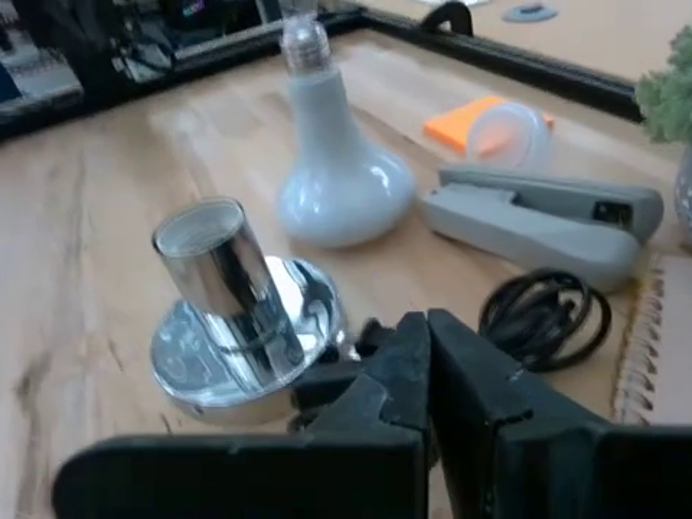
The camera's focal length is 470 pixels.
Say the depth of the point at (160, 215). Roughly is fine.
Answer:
Approximately 15 in.
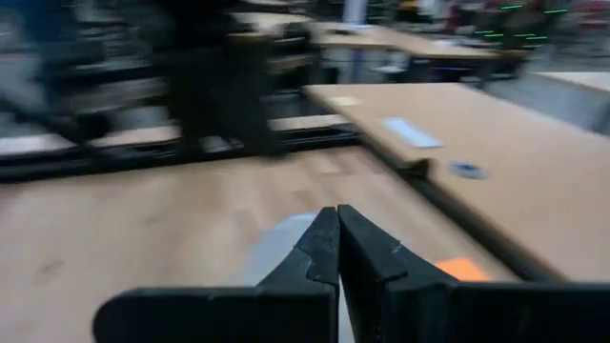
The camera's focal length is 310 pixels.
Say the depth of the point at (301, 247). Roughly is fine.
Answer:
Approximately 3 in.
